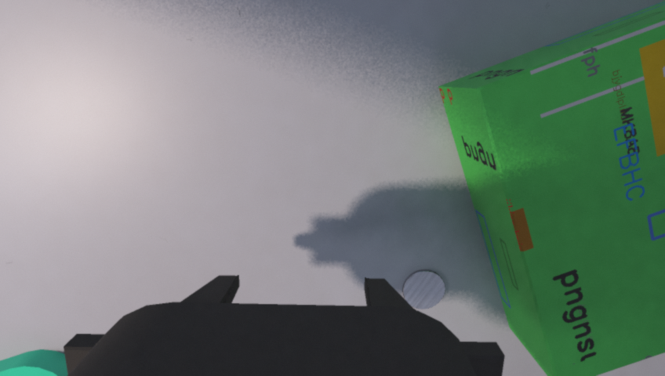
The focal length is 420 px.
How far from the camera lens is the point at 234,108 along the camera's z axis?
0.557 ft

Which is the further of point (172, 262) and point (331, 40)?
point (172, 262)

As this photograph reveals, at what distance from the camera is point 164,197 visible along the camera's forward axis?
0.178m

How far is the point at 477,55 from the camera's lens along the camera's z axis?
16.9cm

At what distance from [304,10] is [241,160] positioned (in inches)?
2.55

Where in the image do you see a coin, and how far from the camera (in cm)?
(423, 289), 19.2 cm

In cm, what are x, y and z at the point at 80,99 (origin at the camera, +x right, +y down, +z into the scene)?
(-10.1, -3.6, 16.6)

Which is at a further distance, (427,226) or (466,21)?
(427,226)

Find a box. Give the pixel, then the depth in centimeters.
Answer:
(573, 190), 14.0 centimeters

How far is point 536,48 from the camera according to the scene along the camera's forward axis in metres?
0.169

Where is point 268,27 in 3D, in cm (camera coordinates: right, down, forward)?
(-2.5, -6.3, 16.3)

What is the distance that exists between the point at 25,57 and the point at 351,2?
5.05 inches

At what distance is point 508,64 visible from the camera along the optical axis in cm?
15.6

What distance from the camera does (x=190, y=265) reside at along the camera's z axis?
18.6 centimetres

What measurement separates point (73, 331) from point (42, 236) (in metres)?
0.047

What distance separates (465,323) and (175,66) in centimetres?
17.3

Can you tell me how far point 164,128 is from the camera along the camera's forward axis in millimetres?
171

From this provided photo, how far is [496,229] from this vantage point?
6.43 inches
